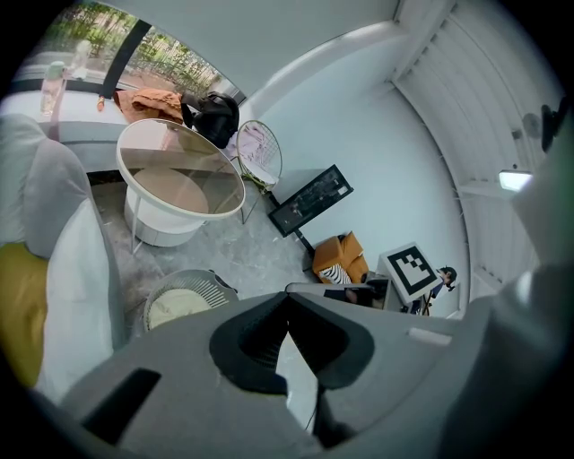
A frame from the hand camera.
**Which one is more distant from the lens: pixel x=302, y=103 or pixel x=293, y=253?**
pixel x=293, y=253

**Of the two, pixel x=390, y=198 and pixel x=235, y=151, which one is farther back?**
pixel x=390, y=198

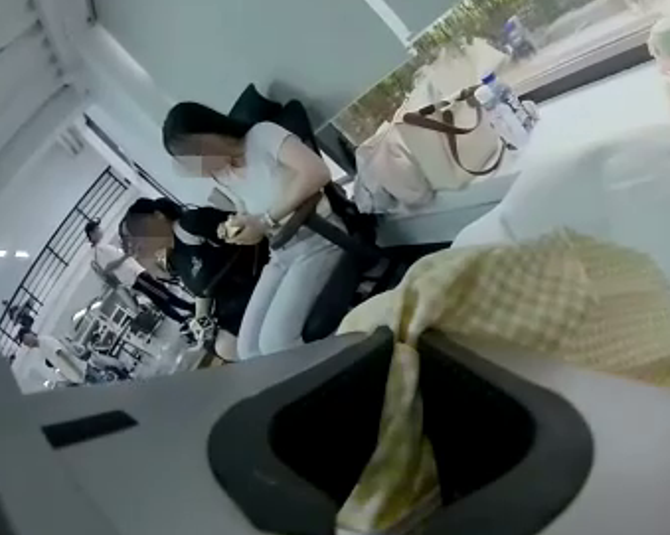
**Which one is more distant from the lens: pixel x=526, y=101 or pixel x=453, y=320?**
pixel x=526, y=101

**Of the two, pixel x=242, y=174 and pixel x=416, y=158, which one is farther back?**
pixel x=242, y=174

